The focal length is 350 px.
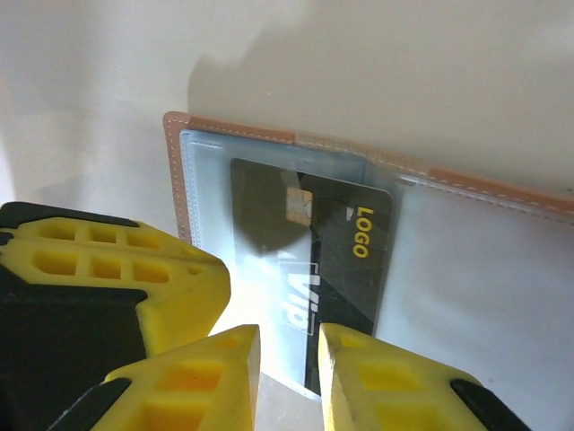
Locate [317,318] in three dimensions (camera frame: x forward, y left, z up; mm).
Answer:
(120, -11, -35)

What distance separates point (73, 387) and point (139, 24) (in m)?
0.124

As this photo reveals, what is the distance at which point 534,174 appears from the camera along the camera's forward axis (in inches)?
3.07

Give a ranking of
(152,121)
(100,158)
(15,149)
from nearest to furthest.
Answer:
(152,121) < (100,158) < (15,149)

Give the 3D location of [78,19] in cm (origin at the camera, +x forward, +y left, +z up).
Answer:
(15.4, 9.1, 8.7)

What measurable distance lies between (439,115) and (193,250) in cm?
8.7

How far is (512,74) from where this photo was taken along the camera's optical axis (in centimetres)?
7.4

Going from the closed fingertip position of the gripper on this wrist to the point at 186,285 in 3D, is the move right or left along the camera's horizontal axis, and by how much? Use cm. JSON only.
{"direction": "left", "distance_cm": 3.0}

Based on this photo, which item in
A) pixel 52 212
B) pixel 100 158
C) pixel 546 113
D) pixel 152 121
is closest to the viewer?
pixel 546 113

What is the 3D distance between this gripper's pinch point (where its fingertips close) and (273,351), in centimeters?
5.4

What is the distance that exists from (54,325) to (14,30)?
7.61 inches

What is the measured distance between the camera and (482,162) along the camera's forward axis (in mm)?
83

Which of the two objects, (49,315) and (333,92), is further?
(333,92)

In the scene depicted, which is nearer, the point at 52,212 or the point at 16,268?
the point at 16,268

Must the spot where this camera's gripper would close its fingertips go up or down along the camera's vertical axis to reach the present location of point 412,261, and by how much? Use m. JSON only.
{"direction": "up", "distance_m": 0.021}

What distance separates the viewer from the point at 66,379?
8.4 cm

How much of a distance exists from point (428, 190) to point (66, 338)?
0.093 m

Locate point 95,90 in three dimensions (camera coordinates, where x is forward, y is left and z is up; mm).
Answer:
(167, 90, 60)

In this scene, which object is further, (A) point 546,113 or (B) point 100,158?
(B) point 100,158

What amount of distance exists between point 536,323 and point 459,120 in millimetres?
53

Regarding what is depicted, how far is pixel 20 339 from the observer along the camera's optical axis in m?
0.076

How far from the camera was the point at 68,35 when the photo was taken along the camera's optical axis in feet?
0.535

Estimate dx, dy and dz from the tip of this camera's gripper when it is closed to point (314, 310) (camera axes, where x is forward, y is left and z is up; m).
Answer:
(0.025, -0.009, 0.002)

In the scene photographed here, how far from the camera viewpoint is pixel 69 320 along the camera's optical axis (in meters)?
0.079

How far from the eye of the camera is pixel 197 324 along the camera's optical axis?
10.6 cm

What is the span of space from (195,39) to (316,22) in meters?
0.048

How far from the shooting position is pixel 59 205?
0.242 metres
